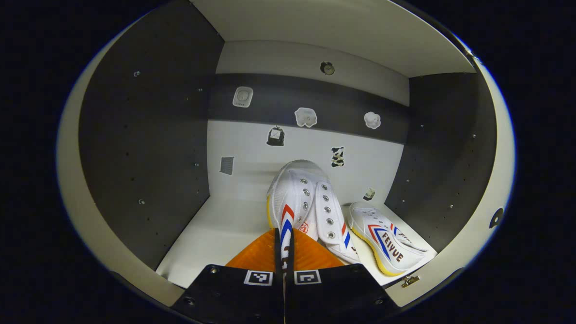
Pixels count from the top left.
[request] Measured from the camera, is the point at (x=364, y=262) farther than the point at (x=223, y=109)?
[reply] Nope
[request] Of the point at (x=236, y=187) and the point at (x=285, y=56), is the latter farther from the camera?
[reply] Nope
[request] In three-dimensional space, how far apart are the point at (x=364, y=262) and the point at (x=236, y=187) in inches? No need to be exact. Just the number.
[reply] 12
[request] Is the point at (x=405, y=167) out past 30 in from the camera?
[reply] Nope
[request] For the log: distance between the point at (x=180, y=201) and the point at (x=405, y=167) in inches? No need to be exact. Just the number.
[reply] 19
